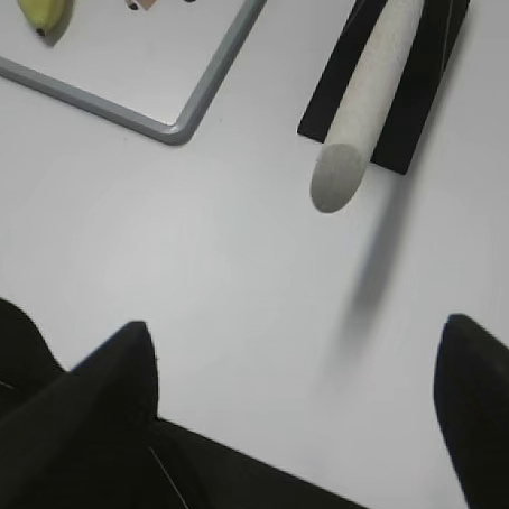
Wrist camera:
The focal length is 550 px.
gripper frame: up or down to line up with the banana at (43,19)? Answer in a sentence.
Shift up.

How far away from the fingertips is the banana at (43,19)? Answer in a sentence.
The banana at (43,19) is 12.7 inches away.

